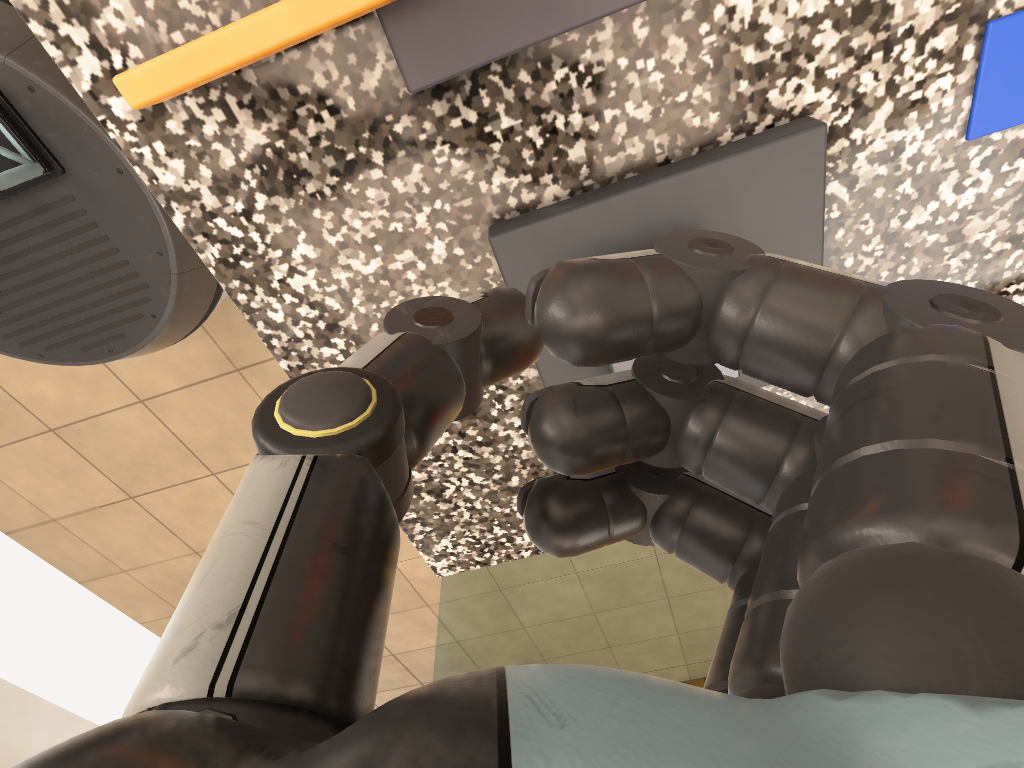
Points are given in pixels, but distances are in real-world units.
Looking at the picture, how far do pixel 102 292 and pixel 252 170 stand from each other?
850 millimetres

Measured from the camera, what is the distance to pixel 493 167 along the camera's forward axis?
0.252 m

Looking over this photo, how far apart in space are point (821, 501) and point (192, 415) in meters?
1.645

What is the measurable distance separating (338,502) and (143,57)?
24.5 cm

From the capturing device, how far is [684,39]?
8.79 inches

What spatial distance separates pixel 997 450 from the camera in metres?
0.055

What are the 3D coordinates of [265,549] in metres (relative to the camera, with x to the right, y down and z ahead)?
(-0.036, 0.024, 0.075)

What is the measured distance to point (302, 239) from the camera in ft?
0.886

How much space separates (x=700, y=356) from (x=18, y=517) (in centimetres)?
227.0

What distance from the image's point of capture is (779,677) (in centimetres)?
6.9

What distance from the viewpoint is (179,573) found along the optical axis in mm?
1854

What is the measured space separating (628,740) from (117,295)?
3.611 feet

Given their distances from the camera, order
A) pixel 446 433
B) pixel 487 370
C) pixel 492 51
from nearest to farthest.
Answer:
pixel 487 370 → pixel 492 51 → pixel 446 433

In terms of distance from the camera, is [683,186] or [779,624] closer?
[779,624]

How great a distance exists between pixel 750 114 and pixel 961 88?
0.096 meters

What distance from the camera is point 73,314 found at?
89.9cm

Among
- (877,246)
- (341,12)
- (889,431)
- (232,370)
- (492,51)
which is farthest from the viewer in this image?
(232,370)

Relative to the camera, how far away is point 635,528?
5.30 inches

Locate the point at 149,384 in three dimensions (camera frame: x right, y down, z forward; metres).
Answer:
(-0.950, 0.001, 1.360)

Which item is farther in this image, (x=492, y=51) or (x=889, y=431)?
(x=492, y=51)

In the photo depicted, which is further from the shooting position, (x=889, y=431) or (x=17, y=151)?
(x=17, y=151)

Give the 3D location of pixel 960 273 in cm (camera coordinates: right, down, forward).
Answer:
(25.4, -6.3, 29.4)

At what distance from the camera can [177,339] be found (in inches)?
40.01
